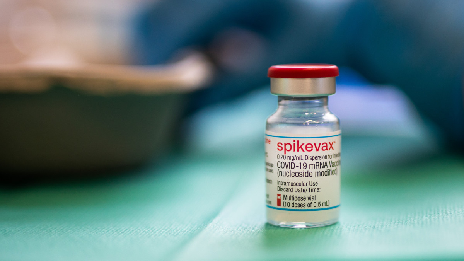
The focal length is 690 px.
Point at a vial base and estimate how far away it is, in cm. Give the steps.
Position in the image: (302, 217)
Edge pixels: (267, 219), (337, 217)
Size in the image = √((337 - 267)² + (219 - 217)²) = 70 px
Actual size ≈ 2.2 cm
Depth = focal length × actual size / size in the image = 690 × 2.2 / 70 = 21.7 cm
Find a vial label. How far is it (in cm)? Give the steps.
Position in the image: (303, 171)
Edge pixels: (300, 210), (304, 134)
Size in the image = √((304 - 300)² + (210 - 134)²) = 76 px
Actual size ≈ 2.4 cm
Depth = focal length × actual size / size in the image = 690 × 2.4 / 76 = 21.8 cm
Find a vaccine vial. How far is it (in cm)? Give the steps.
Position in the image: (302, 147)
Edge pixels: (302, 64), (302, 227)
Size in the image = 227 - 64 = 163 px
Actual size ≈ 5.1 cm
Depth = focal length × actual size / size in the image = 690 × 5.1 / 163 = 21.6 cm
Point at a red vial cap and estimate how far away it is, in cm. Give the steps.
Position in the image: (302, 71)
Edge pixels: (267, 72), (338, 70)
Size in the image = √((338 - 267)² + (72 - 70)²) = 71 px
Actual size ≈ 2.2 cm
Depth = focal length × actual size / size in the image = 690 × 2.2 / 71 = 21.4 cm
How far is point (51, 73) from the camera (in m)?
0.267
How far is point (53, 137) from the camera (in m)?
0.279
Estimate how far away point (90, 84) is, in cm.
27.6
